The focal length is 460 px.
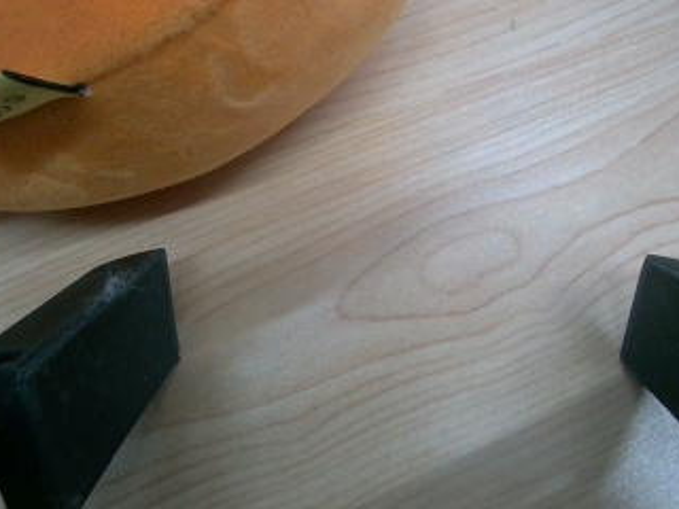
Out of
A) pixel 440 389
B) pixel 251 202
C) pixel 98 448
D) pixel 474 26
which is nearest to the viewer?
pixel 98 448

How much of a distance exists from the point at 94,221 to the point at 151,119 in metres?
0.05

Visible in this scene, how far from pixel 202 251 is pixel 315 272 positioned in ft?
0.09

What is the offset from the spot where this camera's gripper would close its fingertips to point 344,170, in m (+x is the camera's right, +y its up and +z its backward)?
(-0.012, 0.028, -0.002)

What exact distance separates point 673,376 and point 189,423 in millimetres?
87

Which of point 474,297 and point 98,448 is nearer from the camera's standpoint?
point 98,448

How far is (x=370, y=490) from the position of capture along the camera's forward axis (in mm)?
85

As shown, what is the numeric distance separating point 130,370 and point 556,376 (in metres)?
0.08

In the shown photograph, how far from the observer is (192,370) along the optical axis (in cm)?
9.5

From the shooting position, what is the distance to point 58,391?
0.189 feet

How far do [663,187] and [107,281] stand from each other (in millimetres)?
124

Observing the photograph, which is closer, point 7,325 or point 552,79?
point 7,325

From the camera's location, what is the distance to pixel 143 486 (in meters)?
0.09

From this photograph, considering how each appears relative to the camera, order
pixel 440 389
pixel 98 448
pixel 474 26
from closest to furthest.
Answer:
pixel 98 448 → pixel 440 389 → pixel 474 26

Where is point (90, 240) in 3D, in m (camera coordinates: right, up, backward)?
(-0.058, 0.003, -0.109)

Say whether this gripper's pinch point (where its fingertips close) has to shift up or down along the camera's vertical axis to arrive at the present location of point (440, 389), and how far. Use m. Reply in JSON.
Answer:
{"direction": "down", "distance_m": 0.020}

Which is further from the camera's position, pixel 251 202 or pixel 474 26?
pixel 474 26

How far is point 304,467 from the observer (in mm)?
87

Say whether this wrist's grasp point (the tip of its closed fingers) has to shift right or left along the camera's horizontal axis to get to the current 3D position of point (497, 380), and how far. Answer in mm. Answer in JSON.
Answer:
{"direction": "right", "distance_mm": 18}

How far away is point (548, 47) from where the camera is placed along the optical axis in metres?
0.13

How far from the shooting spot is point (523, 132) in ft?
0.39

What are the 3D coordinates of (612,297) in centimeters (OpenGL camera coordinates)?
(6.0, -1.0, -9.9)

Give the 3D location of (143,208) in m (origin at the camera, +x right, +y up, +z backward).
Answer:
(-0.047, 0.011, -0.112)

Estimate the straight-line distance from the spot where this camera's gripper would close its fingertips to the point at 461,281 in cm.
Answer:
1.8

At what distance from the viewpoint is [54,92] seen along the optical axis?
0.06m

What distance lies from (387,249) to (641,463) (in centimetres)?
6.5

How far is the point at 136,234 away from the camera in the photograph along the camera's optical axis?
4.29 inches
